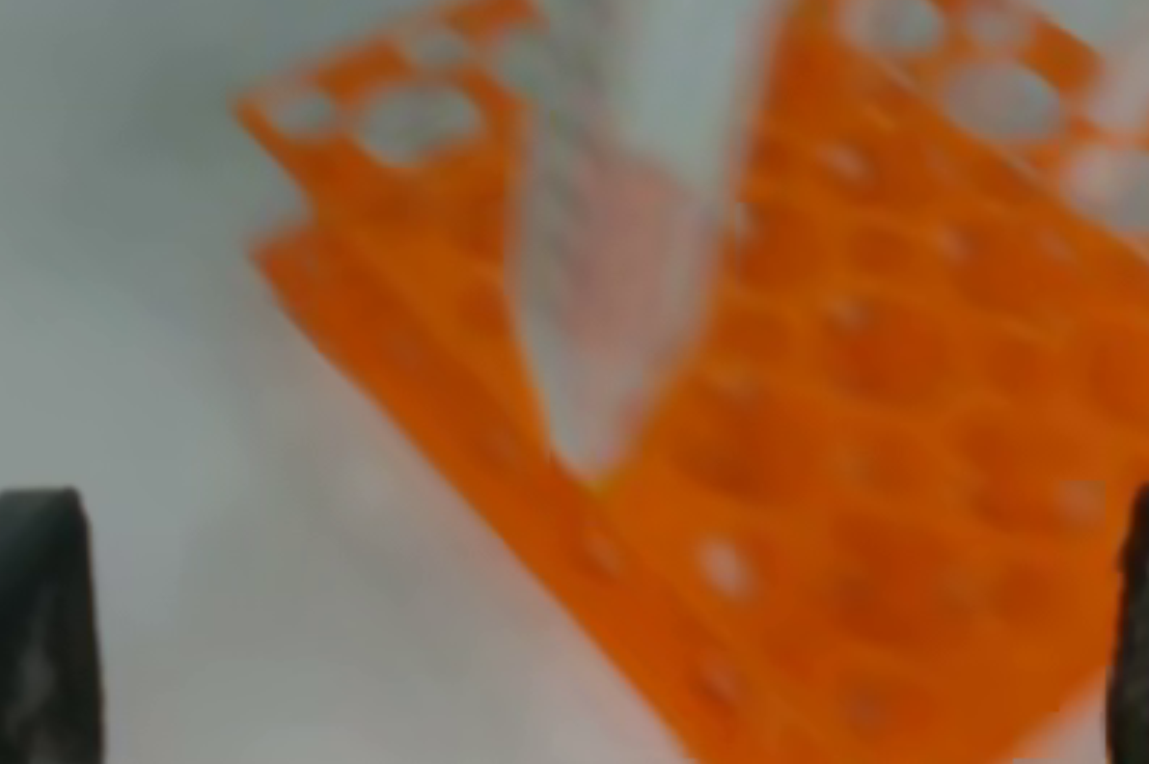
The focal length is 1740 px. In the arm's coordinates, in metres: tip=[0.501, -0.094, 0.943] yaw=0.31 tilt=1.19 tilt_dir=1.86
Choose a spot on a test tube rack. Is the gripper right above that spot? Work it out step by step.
Test tube rack: pixel (930, 461)
Going straight down, the gripper lands: below the picture
Offset right in the picture ≈ 0.076 m
Offset up in the picture ≈ 0.131 m
Picture right, in the arm's axes = (cos(yaw), sin(yaw)) = (cos(0.31), sin(0.31)) = (0.952, 0.305)
Picture up, in the arm's axes = (-sin(yaw), cos(yaw)) = (-0.305, 0.952)
Move = offset right · picture right + offset up · picture up = 0.076 · (0.952, 0.305) + 0.131 · (-0.305, 0.952) = (0.032, 0.148) m
Goal = tip + move = (0.501, -0.094) + (0.032, 0.148) = (0.533, 0.054) m
Distance to move = √(0.032² + 0.148²) = 0.151 m
Lined up (within 0.02 m)? 0.151 ≥ 0.02, so no
